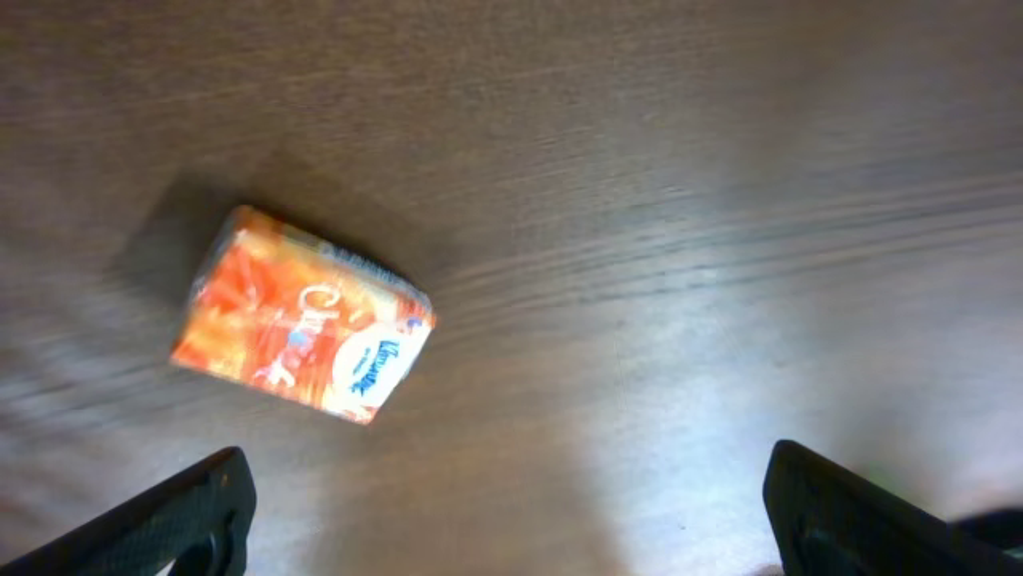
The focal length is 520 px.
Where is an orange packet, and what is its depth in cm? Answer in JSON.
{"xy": [310, 325], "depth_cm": 17.2}
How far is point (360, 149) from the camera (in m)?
0.169
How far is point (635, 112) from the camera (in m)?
0.183
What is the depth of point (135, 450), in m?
0.216
